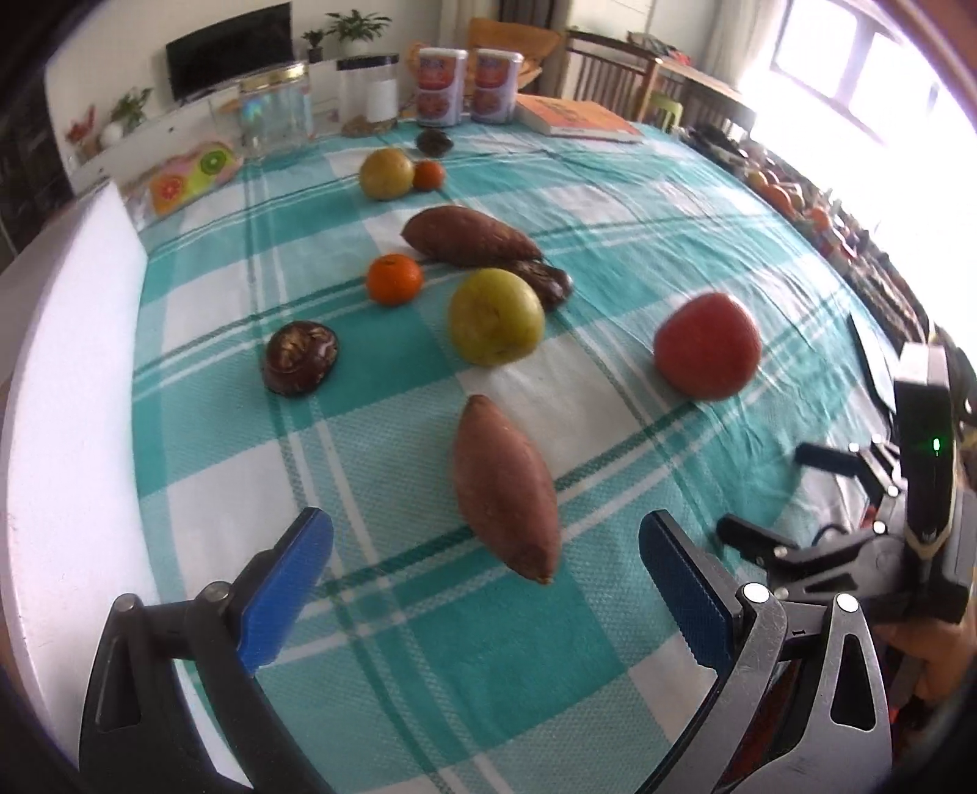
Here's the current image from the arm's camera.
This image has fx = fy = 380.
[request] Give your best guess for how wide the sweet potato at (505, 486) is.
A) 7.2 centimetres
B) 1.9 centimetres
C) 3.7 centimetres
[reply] C
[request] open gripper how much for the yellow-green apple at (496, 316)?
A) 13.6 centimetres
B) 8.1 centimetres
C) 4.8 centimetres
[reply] C
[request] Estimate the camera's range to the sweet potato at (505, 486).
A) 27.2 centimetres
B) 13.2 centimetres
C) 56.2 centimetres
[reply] B
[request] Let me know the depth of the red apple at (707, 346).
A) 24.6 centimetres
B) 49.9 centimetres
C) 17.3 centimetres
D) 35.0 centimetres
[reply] C
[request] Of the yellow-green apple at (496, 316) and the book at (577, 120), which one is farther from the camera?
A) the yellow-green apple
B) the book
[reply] B
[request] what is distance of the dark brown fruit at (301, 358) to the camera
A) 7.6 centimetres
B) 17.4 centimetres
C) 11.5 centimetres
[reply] B
